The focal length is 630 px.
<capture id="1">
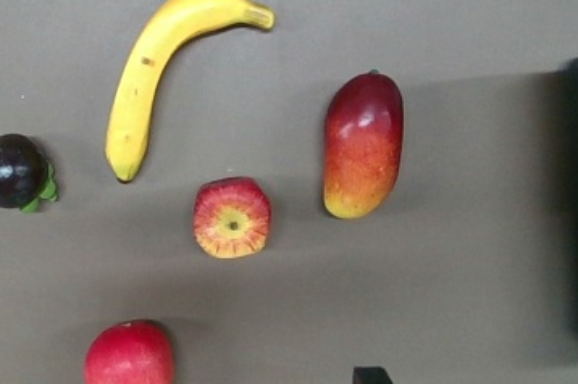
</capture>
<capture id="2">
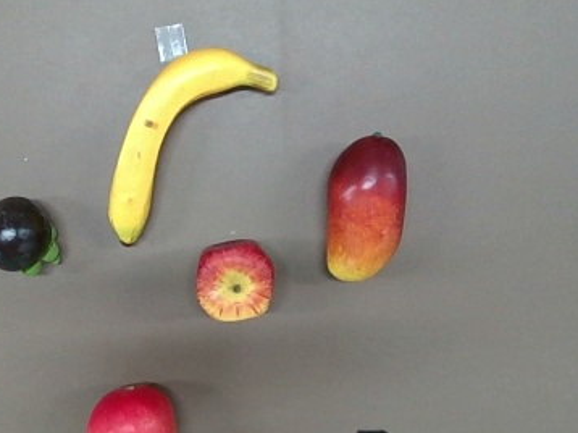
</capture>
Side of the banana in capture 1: left.
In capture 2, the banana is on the left.
